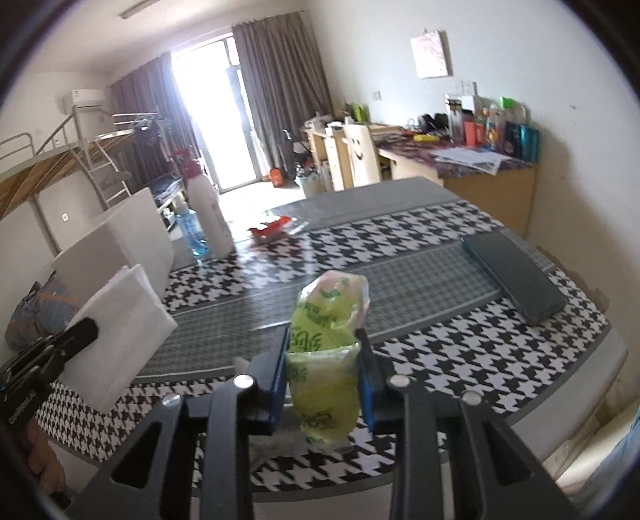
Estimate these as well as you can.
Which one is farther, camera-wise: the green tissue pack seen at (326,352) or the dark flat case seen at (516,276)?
The dark flat case.
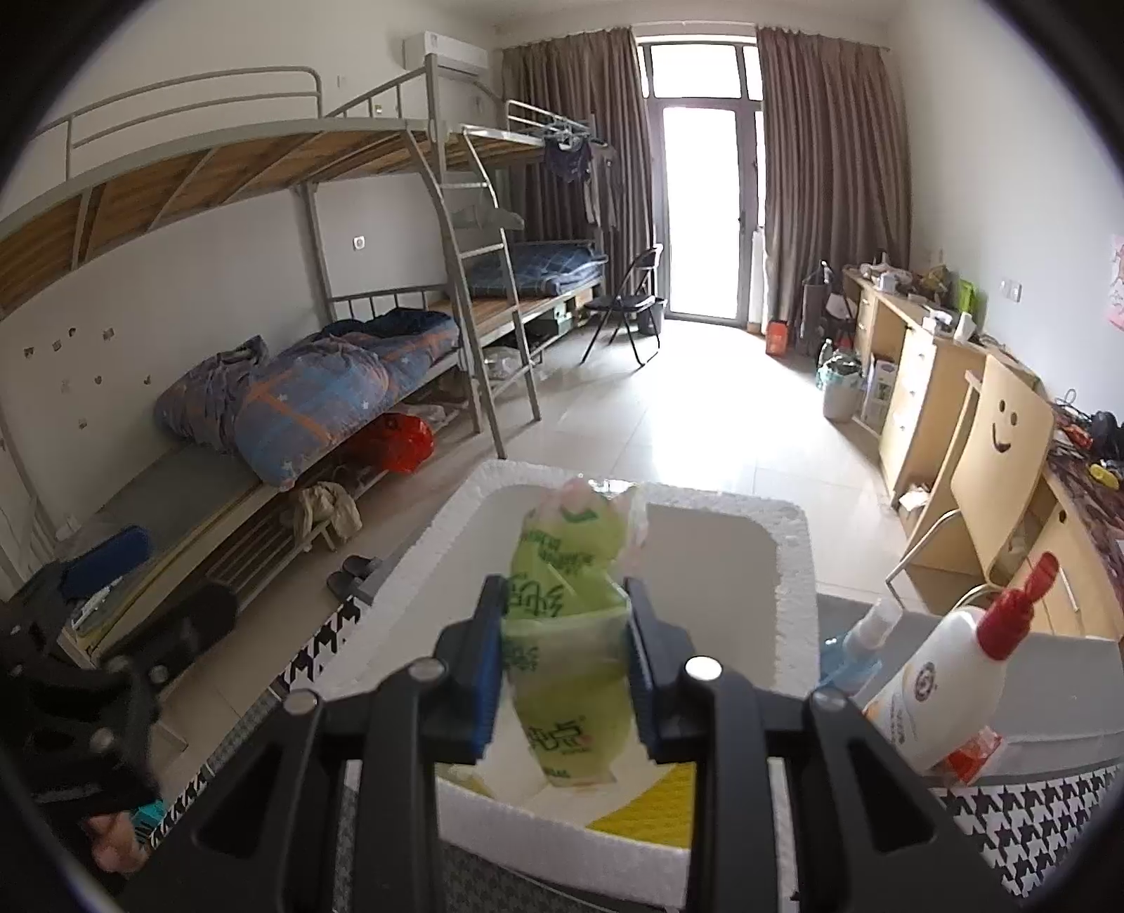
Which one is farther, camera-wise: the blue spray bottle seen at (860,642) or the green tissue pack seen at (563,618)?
The blue spray bottle.
